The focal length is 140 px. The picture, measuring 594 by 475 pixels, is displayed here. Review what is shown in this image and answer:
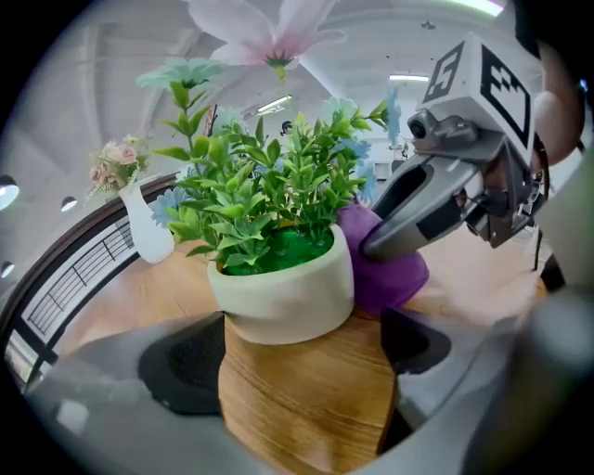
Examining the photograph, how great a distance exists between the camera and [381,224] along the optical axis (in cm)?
9.9

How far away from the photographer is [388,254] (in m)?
0.095

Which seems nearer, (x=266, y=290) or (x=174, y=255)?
(x=266, y=290)

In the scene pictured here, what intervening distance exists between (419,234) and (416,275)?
0.050 m

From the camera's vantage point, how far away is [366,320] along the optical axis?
4.55 inches

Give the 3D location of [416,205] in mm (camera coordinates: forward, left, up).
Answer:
(77, -78, 23)

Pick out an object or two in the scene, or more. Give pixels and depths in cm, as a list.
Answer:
- cloth [391,274]: 10.6 cm

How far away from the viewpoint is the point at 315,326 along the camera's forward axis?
0.094m

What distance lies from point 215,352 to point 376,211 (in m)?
0.178

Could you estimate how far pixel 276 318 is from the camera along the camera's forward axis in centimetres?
8.4

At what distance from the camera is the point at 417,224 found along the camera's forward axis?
0.244ft

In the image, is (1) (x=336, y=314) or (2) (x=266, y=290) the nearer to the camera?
(2) (x=266, y=290)

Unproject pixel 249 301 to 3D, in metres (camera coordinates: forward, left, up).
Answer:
(0.078, 0.031, -0.037)

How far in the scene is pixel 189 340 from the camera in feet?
0.166

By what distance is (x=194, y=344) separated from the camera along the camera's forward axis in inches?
2.09

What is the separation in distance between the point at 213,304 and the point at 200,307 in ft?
0.061

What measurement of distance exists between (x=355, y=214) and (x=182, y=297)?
25.9cm
